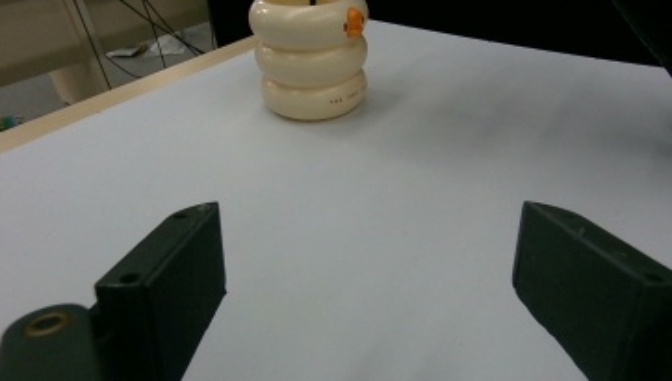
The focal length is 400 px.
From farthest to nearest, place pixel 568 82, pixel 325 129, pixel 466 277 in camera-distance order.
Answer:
pixel 568 82 > pixel 325 129 > pixel 466 277

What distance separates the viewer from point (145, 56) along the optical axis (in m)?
2.060

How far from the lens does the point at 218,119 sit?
0.389m

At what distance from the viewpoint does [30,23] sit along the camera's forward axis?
4.279 ft

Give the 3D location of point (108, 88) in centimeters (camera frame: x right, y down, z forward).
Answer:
(-88.8, -39.9, 157.6)

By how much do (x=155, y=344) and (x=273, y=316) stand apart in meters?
0.151

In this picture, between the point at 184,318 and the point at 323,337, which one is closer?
the point at 184,318

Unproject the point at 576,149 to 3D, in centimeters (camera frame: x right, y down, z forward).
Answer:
(20.0, -3.4, 33.4)

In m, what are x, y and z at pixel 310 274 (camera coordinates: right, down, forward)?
(-0.015, 0.049, 0.237)

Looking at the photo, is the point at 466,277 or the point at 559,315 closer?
the point at 559,315

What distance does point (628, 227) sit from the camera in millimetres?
261

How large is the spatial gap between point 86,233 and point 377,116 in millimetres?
259

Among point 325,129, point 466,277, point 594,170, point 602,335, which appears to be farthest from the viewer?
point 325,129

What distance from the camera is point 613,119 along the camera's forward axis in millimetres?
368

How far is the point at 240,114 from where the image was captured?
39.7 centimetres

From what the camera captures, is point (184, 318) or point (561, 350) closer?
point (184, 318)

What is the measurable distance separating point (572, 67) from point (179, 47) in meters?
1.756

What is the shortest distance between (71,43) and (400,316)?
1.651m

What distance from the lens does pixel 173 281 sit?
7.5cm

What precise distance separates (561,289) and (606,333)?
0.52 inches

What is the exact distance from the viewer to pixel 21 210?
288 mm

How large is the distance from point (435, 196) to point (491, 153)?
0.079 m

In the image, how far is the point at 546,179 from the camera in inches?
11.92
